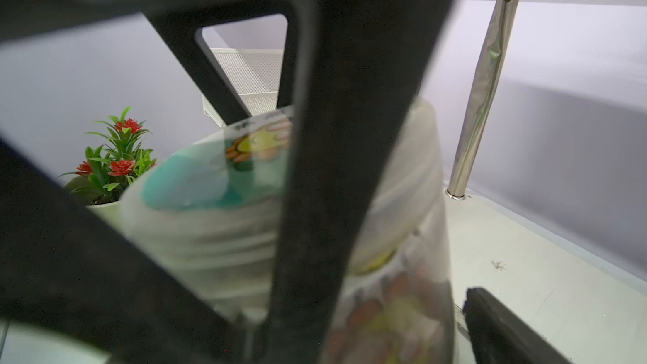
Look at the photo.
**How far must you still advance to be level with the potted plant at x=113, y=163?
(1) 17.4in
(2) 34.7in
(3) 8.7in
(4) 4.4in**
(3)

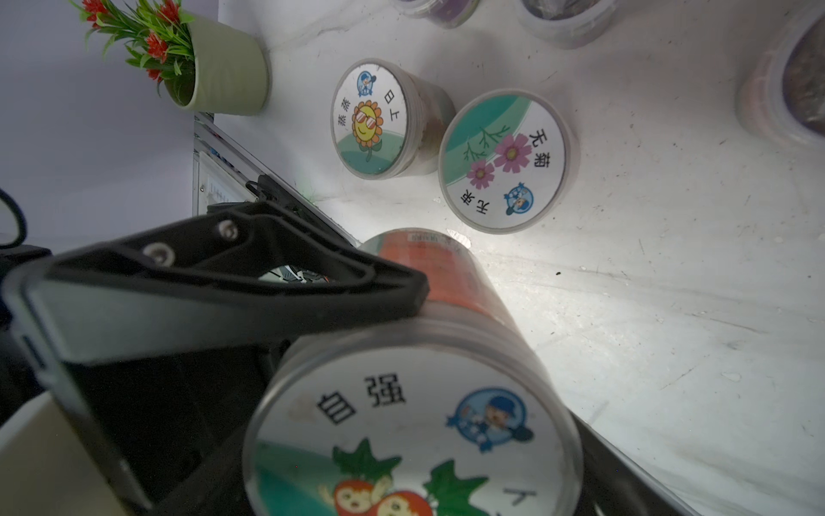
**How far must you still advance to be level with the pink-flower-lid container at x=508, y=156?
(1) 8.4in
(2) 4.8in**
(2)

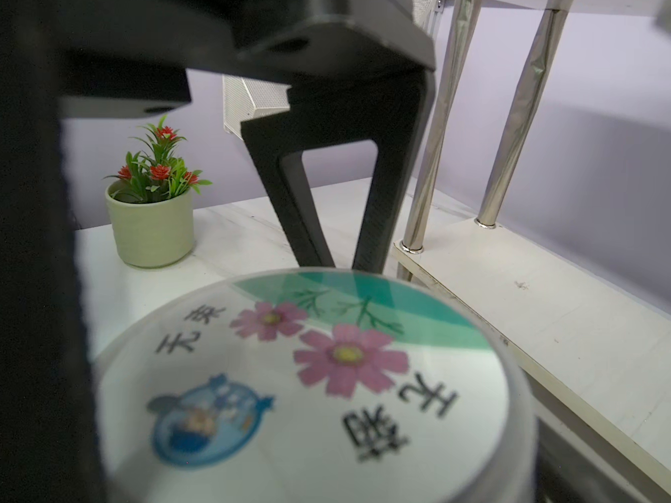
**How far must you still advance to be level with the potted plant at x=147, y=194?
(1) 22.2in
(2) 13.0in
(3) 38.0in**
(2)

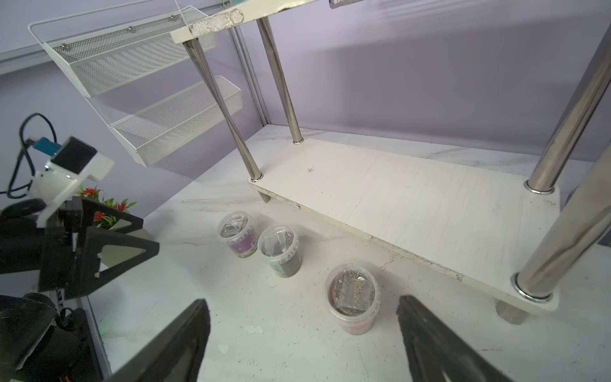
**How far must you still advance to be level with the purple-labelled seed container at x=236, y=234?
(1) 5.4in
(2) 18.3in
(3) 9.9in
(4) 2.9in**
(3)

